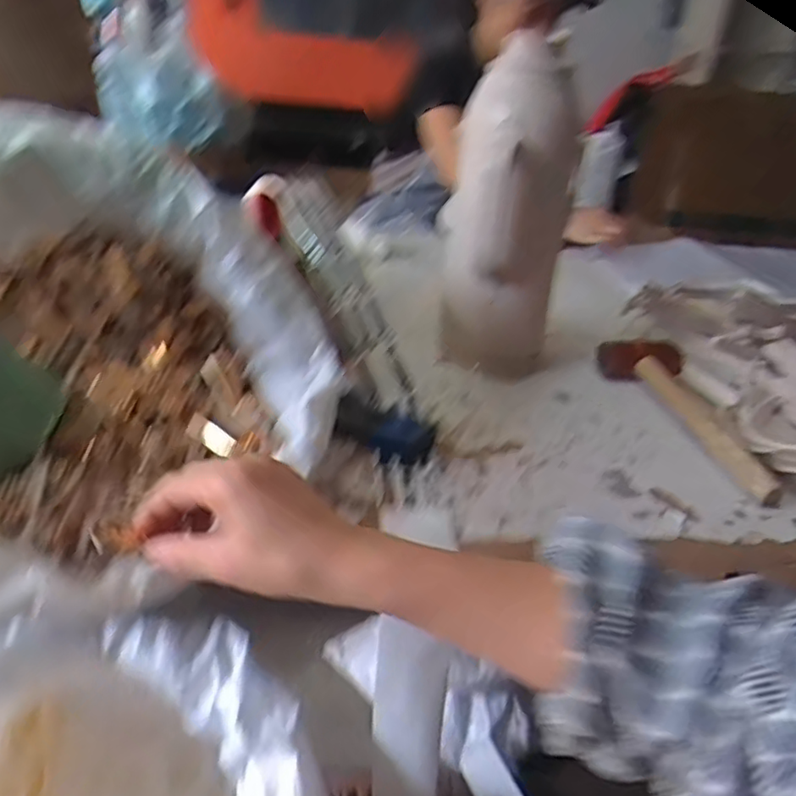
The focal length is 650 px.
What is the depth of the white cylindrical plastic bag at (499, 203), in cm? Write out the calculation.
Edge pixels: (539, 30), (470, 364)
Physical size across the view: about 38.4 cm
Size in the image = sqrt((539 - 470)^2 + (364 - 30)^2) = 341 px
Distance from the camera = focal length * physical size / size in the image = 650 * 38.4 / 341 = 73.2 cm
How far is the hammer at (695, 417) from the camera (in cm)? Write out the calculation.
Edge pixels: (597, 346), (781, 497)
Physical size across the view: about 24.8 cm
Size in the image = sqrt((781 - 597)^2 + (497 - 346)^2) = 238 px
Distance from the camera = focal length * physical size / size in the image = 650 * 24.8 / 238 = 67.7 cm
